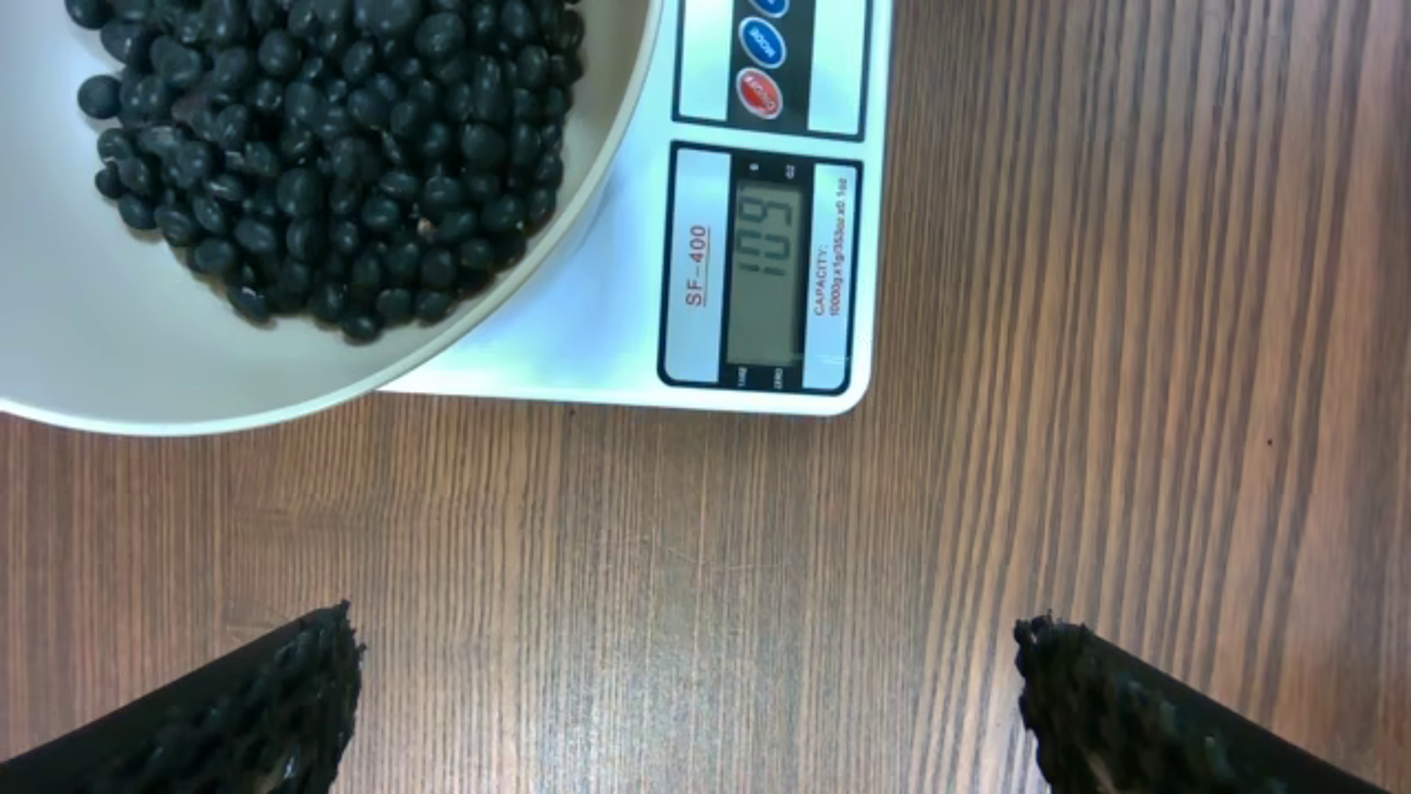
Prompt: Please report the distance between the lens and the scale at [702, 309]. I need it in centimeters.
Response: 20.0 centimeters

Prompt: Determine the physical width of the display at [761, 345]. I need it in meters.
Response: 0.019 meters

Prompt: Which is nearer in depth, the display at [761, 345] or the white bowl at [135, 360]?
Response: the white bowl

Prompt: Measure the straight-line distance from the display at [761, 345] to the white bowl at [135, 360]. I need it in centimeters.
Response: 14.5 centimeters

